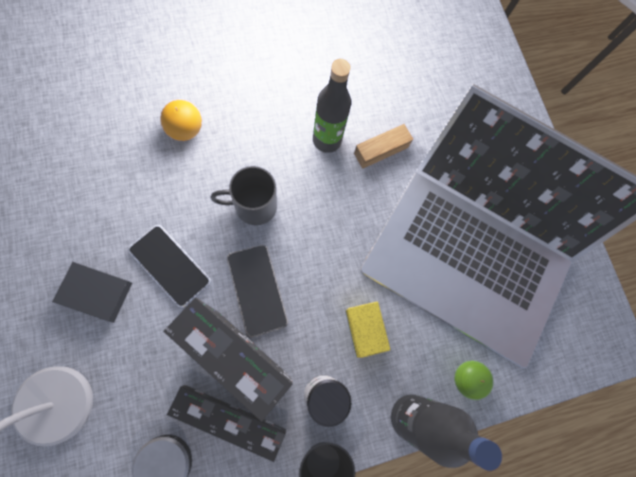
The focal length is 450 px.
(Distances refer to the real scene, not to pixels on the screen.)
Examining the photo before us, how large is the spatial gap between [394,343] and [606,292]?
43.0 centimetres

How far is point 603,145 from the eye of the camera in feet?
5.819

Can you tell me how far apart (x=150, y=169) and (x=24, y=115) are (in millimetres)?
259

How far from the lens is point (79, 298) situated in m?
0.751

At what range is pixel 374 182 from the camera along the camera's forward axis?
2.851 feet

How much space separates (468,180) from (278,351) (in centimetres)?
46.4

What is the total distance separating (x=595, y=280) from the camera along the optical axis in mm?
850

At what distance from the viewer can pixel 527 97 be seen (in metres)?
0.943

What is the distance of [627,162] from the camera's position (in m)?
1.762

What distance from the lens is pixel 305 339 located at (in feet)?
2.576

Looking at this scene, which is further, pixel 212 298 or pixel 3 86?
pixel 3 86

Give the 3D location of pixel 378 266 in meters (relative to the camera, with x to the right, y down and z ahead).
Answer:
(0.110, 0.051, 0.815)

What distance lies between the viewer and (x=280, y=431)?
0.710m

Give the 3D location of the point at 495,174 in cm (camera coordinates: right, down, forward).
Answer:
(31.6, -11.4, 78.6)

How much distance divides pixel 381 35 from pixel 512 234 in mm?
500

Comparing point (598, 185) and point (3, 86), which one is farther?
point (3, 86)

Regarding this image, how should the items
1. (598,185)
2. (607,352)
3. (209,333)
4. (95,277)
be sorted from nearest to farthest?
(209,333)
(598,185)
(95,277)
(607,352)
